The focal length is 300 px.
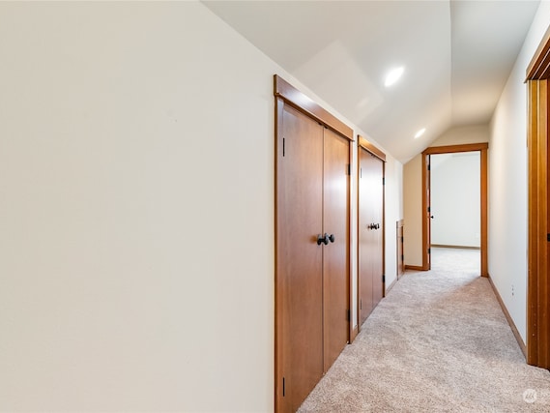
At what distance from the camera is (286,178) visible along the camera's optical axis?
161cm

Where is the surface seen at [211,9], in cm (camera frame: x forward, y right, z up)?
(113, -23, 73)

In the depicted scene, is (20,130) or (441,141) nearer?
(20,130)

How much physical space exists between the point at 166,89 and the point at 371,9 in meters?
1.19

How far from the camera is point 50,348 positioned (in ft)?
2.27

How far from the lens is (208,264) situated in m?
1.13

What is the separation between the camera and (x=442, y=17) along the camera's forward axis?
187 centimetres

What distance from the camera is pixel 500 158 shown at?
342cm

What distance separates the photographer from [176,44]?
3.28ft

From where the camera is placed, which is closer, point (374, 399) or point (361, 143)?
point (374, 399)

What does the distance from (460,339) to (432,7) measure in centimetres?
251

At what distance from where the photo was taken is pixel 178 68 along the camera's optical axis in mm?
1006

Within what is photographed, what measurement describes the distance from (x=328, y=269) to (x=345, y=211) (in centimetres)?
56

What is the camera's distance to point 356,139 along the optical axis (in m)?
2.74

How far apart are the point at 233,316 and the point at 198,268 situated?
0.99ft

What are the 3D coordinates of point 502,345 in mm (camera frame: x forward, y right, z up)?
(2398, 1849, -1133)

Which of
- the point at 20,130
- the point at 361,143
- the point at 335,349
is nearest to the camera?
the point at 20,130

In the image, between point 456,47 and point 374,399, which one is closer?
point 374,399

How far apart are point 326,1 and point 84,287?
143 cm

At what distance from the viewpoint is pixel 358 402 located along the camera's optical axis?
176 cm

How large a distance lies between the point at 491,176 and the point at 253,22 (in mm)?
4409

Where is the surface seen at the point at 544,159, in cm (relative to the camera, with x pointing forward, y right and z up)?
(196, 180, 32)

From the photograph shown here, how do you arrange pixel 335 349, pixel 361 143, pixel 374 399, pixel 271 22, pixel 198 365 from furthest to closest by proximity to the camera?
pixel 361 143
pixel 335 349
pixel 374 399
pixel 271 22
pixel 198 365
